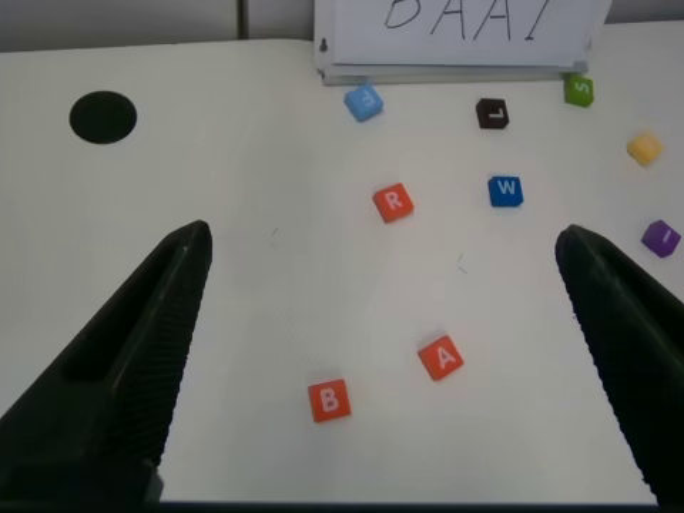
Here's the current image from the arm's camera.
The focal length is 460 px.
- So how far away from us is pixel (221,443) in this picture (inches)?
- Maybe 14.4 inches.
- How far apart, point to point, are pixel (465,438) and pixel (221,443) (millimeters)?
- Just about 208 millimeters.
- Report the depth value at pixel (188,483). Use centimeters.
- Looks like 35.2 centimeters.
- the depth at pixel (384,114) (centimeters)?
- 49.4 centimeters.
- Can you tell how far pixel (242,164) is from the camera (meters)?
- 0.445 meters or so.
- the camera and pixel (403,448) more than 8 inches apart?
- Yep
